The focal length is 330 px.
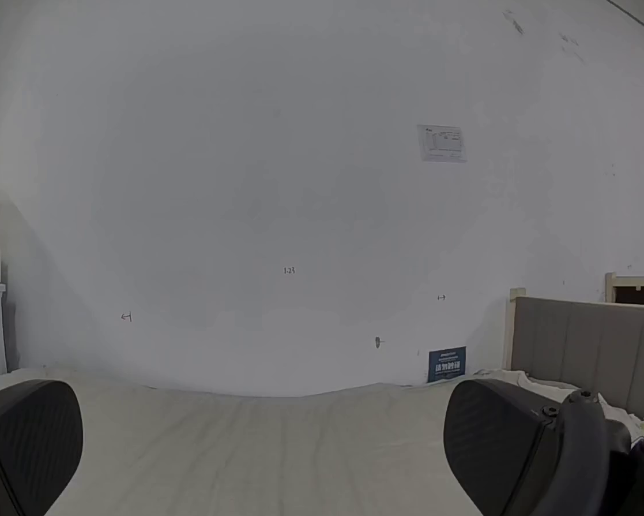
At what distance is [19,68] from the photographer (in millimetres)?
1038

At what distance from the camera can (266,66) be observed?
4.005ft

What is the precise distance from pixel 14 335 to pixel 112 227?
2.553 ft

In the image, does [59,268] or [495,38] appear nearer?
[59,268]

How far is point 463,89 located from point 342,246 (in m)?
0.961

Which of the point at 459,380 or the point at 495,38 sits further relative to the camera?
the point at 495,38

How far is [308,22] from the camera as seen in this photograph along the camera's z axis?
1251 mm

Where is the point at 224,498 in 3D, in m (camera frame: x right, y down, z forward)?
(-0.167, 0.487, 0.524)

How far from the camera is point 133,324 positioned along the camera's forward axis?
3.709ft

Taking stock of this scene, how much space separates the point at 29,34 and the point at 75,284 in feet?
5.178

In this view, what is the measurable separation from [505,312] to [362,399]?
0.752 meters

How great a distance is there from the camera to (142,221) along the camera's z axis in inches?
45.04

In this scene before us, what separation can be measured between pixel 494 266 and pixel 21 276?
213.3 centimetres

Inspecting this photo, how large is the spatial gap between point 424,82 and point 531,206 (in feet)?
2.525

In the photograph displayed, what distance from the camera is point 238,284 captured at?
1.190 meters

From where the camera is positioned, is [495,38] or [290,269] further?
[495,38]

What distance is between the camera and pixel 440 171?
130.9 cm

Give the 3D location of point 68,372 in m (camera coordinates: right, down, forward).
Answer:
(-0.991, 0.505, 1.001)

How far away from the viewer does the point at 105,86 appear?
112.1 centimetres

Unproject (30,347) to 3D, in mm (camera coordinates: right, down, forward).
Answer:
(-1289, 463, 1050)

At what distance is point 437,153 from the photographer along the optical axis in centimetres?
130.9
